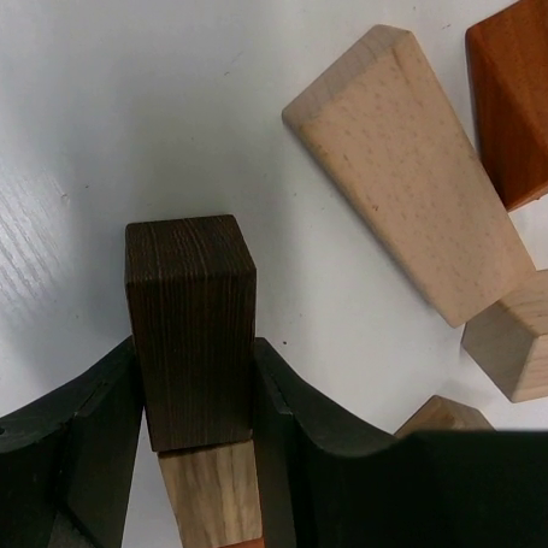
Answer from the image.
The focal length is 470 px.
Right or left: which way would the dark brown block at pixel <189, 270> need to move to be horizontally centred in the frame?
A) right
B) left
A
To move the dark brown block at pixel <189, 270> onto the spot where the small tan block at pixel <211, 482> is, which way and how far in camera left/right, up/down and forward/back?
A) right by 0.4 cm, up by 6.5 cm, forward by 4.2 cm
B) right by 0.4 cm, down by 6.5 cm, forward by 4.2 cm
B
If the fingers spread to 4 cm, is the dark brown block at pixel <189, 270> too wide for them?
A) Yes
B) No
B
